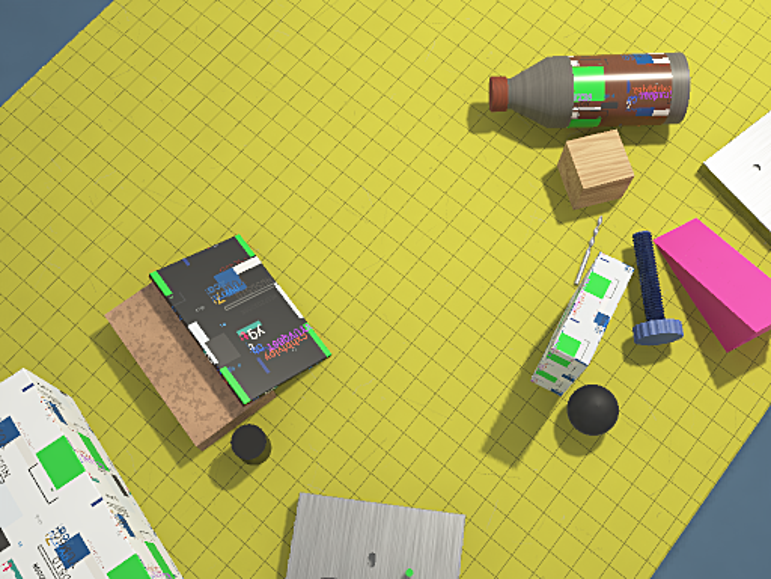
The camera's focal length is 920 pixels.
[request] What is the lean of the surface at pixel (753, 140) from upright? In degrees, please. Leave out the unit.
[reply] 90
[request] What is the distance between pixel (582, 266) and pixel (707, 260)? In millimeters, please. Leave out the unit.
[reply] 100
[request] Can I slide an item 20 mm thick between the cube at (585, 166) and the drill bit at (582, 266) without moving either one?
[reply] No
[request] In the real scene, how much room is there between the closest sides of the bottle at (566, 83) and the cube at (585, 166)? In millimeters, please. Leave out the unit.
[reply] 14
